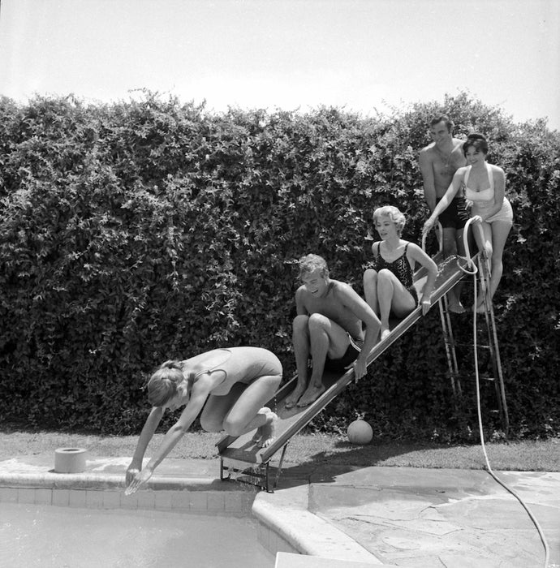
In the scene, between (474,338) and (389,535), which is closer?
(389,535)

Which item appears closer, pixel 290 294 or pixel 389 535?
pixel 389 535

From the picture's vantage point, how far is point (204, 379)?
4.73 metres

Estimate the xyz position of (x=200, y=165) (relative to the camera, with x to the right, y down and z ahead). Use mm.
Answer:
(-970, -1447, 8266)

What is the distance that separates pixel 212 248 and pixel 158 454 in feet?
13.2

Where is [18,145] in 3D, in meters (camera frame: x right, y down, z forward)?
(-3.30, -1.74, 8.50)

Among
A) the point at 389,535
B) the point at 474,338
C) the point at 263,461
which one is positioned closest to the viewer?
the point at 389,535

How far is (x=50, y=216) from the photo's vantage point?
8.28m

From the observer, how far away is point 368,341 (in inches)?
225

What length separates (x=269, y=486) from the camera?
5277 mm

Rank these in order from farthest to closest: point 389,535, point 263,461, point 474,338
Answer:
point 474,338 → point 263,461 → point 389,535

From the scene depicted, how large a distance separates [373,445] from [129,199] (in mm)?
4090

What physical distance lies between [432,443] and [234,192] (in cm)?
374

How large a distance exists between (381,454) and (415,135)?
3.76m

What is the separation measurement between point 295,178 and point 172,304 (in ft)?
6.96

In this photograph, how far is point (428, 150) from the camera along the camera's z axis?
7430mm

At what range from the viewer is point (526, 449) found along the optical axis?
282 inches

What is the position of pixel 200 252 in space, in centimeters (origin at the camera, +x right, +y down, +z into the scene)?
(-95, -38, 810)

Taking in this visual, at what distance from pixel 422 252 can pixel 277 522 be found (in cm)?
305

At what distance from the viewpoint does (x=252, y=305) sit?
319 inches

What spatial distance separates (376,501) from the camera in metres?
5.04

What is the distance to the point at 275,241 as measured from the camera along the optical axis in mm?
8117

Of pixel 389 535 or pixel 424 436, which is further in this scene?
pixel 424 436
